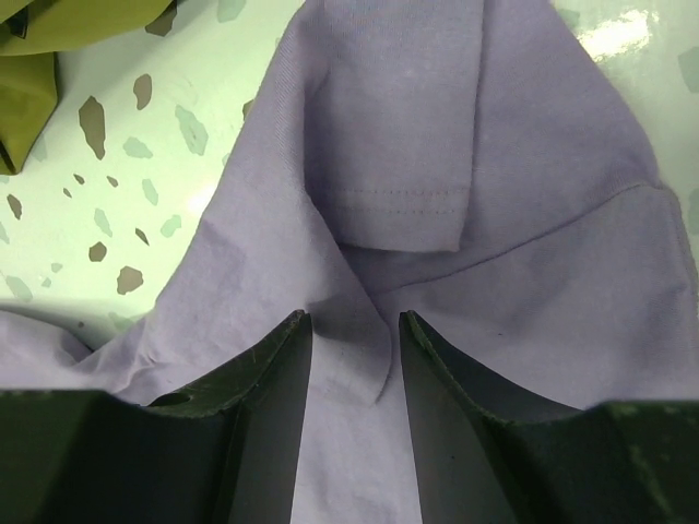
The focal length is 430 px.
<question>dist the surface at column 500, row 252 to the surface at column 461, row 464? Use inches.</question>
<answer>Just about 3.7 inches.</answer>
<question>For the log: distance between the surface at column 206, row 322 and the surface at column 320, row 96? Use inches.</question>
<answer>That's roughly 4.1 inches.</answer>
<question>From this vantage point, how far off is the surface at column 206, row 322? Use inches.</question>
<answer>Somewhere near 7.3 inches.</answer>
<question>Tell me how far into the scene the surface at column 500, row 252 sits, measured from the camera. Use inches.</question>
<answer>Around 5.7 inches.</answer>
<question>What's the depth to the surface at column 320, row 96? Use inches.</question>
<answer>The depth is 5.5 inches.</answer>
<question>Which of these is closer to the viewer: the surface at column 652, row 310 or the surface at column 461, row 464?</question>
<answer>Looks like the surface at column 461, row 464.</answer>
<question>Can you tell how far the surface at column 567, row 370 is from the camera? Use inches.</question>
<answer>It's roughly 6.0 inches from the lens.</answer>
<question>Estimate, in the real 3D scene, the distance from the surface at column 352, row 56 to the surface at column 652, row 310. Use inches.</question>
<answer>About 4.9 inches.</answer>
